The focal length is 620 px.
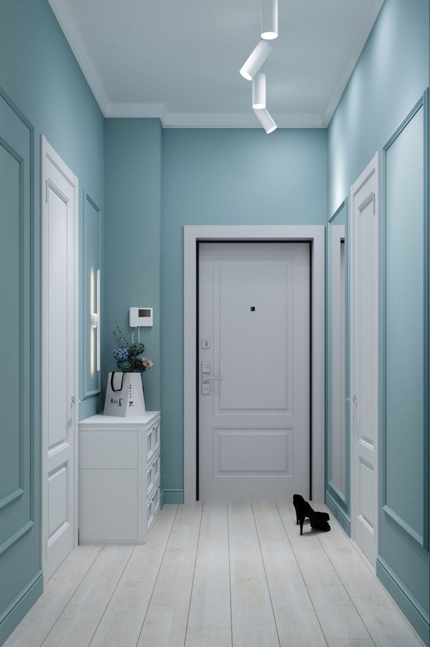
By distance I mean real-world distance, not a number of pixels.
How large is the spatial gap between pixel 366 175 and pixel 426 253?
1100mm

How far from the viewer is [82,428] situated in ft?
12.0

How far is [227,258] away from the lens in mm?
4816

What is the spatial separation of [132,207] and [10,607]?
113 inches

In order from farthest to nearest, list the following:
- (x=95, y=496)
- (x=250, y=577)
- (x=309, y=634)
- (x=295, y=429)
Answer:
1. (x=295, y=429)
2. (x=95, y=496)
3. (x=250, y=577)
4. (x=309, y=634)

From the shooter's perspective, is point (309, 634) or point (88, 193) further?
point (88, 193)

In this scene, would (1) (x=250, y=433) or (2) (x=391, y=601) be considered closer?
(2) (x=391, y=601)

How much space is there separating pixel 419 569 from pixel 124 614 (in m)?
1.24

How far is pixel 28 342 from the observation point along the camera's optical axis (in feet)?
8.87

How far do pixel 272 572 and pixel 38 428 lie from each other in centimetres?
139

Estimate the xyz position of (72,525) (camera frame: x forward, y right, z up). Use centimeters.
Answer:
(350, -81, -114)

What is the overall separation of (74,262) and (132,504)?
1.46 m

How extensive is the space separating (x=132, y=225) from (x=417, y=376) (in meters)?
2.68

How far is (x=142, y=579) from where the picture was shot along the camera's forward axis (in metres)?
3.06

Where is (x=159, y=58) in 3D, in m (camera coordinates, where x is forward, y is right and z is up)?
(3.77, -0.34, 1.62)

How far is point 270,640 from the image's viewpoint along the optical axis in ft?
7.88

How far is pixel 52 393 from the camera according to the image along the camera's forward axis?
3.14m

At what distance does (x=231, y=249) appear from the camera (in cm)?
482

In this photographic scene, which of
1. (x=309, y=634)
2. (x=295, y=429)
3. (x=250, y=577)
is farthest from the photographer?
(x=295, y=429)

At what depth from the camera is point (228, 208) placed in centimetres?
471

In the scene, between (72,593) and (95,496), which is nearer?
(72,593)

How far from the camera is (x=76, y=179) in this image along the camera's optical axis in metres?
3.60

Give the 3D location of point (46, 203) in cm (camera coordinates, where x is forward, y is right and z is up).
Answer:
(300, -82, 58)
